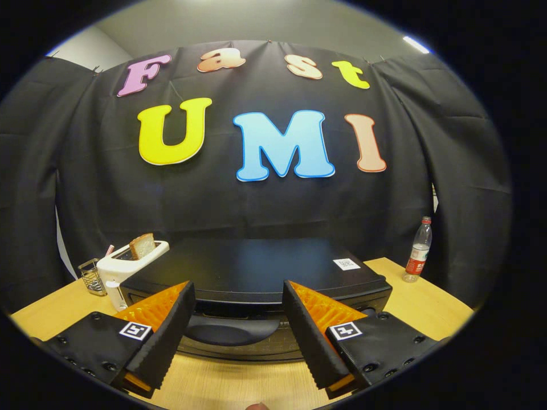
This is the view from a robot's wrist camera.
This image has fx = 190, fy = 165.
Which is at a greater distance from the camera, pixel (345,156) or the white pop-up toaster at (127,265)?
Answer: pixel (345,156)
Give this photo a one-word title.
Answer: Robotics
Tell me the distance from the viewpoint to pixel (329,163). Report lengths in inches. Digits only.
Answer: 26.1
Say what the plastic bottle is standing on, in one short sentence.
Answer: The bottle is standing on the light wooden table.
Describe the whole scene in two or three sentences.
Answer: A fisheye view shows two gripper fingers with orange inner surfaces and square black-and-white markers reaching towards a wide black appliance on a light wooden table. A white toaster with bread sticking out is on the left, and a clear bottle with a red label is on the right. Behind them, colourful letters spelling "Fast UMI" hang on a black curtain.
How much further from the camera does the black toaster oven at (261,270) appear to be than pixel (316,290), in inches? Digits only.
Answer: 2.0
